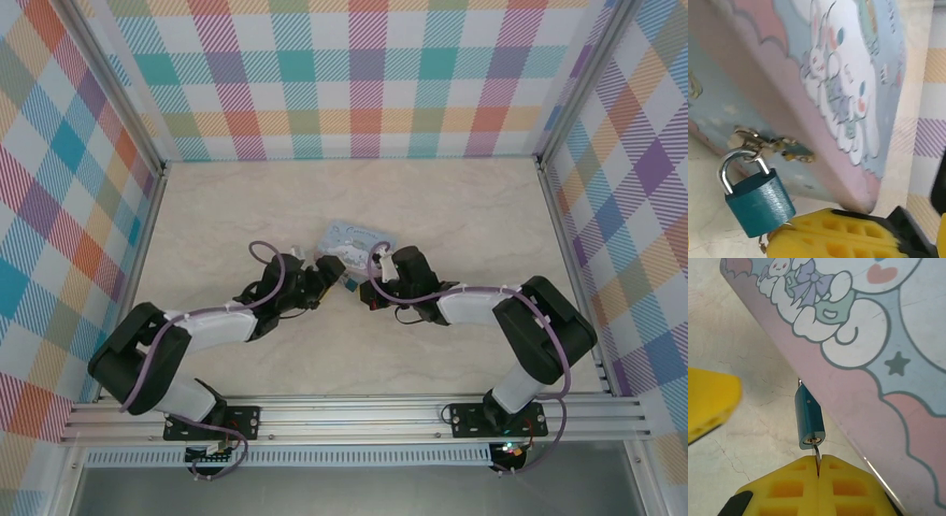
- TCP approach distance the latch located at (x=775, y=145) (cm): 4.1
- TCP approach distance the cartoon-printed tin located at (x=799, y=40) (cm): 3.6
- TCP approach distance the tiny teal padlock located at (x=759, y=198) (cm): 3.5
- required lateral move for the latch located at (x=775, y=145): left
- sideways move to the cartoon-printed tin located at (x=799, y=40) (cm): left: 0.4
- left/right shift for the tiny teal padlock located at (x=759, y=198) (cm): left: 2.2
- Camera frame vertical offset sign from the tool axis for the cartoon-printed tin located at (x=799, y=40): up
